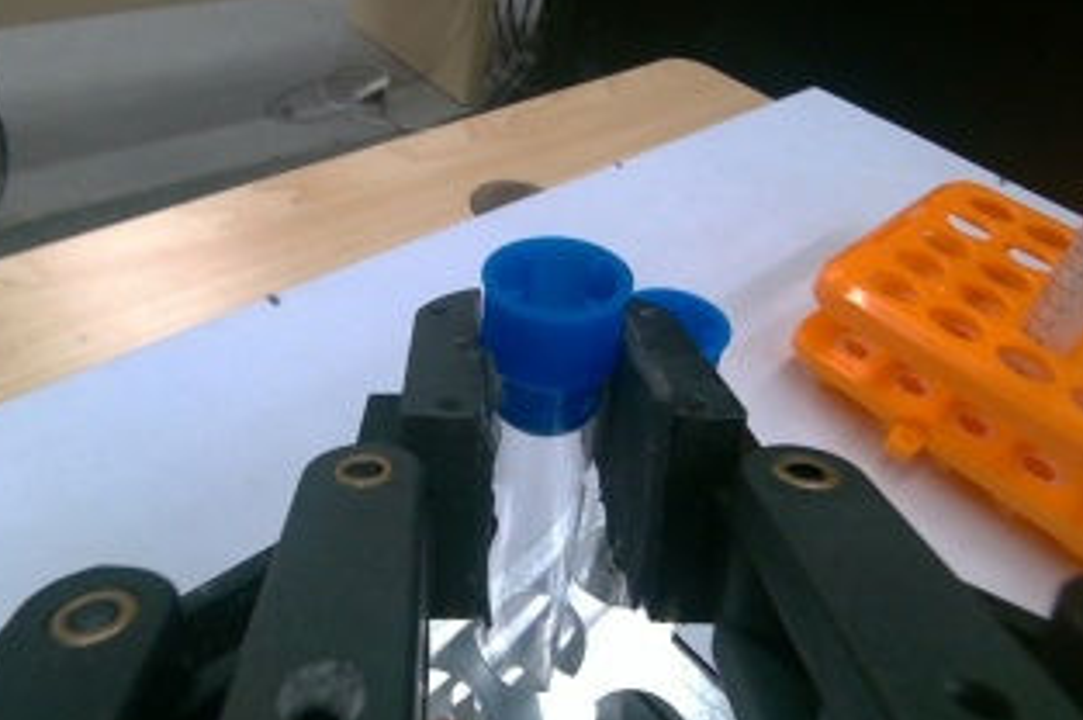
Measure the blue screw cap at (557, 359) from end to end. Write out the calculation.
Real span: about 2.7 cm
Edge pixels: (557, 237), (557, 434)
Span in pixels = 434 - 237 = 197 px
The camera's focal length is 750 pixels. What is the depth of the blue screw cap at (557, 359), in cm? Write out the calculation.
Distance from the camera = focal length * real span / span in pixels = 750 * 2.7 / 197 = 10.3 cm
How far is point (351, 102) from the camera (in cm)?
181.7
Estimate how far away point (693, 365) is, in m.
0.087
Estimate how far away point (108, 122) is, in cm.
164.4
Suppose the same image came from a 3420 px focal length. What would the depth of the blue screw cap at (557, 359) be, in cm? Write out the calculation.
Distance from the camera = focal length * real span / span in pixels = 3420 * 2.7 / 197 = 46.9 cm
